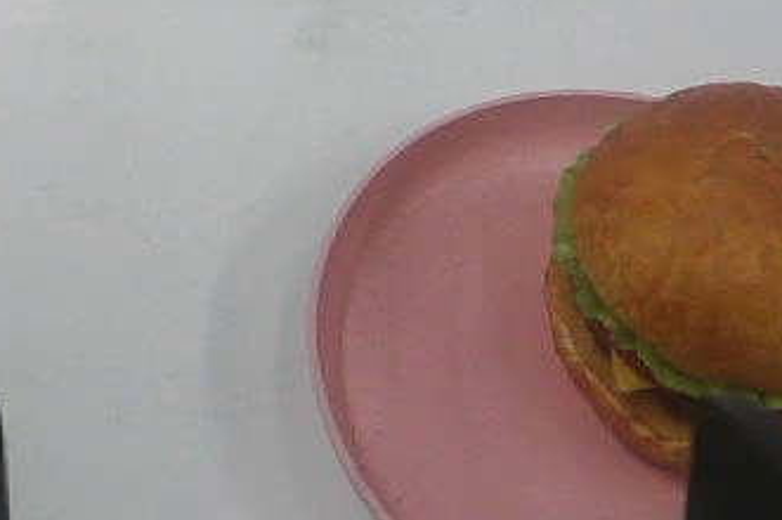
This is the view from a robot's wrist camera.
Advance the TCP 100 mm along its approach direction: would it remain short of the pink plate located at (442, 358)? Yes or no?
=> yes
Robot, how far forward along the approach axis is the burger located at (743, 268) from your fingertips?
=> 19.1 cm
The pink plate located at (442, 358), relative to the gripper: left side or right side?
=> right
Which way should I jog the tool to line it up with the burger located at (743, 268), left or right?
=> right
